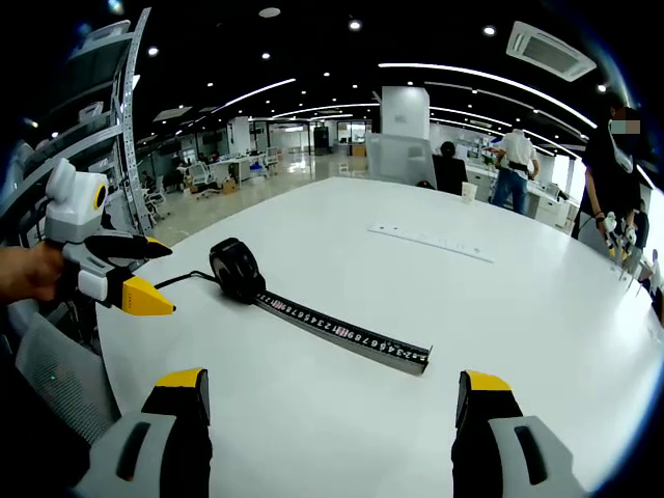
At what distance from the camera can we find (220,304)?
0.975ft

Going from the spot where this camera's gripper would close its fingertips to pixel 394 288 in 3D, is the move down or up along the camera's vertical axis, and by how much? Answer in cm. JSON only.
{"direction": "up", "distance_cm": 2.6}

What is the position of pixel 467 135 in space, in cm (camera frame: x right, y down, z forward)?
(361.4, -352.6, 439.1)

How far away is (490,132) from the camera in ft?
13.447

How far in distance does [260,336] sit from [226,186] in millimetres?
4774

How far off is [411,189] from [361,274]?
0.661 m

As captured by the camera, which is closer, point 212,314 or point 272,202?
point 212,314

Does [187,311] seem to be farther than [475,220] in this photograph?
No

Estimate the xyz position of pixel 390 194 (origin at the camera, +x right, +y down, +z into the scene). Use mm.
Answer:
(209, -262, 769)

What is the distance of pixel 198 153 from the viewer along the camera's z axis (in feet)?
15.104

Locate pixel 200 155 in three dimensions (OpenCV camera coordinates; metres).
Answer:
(-3.591, -2.958, 4.569)

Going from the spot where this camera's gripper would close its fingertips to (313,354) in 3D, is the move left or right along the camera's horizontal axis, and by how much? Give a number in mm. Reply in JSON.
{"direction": "left", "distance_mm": 27}

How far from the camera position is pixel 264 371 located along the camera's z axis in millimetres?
207

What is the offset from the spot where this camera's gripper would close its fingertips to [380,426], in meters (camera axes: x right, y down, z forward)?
(0.037, 0.083, 0.029)

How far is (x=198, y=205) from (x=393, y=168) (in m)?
3.863

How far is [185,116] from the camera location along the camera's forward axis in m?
3.712

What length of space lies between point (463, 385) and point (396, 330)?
0.549ft

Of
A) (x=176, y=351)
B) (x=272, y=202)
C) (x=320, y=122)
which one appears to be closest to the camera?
(x=176, y=351)

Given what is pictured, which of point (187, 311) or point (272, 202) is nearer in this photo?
point (187, 311)

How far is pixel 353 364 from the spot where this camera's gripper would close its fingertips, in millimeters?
101

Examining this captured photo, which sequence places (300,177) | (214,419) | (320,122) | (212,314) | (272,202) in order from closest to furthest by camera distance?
(214,419) → (212,314) → (272,202) → (300,177) → (320,122)

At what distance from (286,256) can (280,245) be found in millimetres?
54

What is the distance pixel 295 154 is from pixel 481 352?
228.25 inches

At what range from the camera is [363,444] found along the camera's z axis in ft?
0.463

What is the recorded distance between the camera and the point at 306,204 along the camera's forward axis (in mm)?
675

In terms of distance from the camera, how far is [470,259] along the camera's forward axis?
14.93 inches

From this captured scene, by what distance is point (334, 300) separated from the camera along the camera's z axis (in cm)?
30.2
